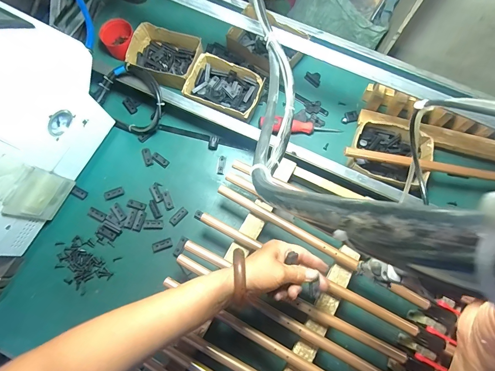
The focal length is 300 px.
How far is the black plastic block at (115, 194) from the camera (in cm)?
57.5
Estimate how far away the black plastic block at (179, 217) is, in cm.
56.2
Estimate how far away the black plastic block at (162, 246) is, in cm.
55.4
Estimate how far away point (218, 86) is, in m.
0.568
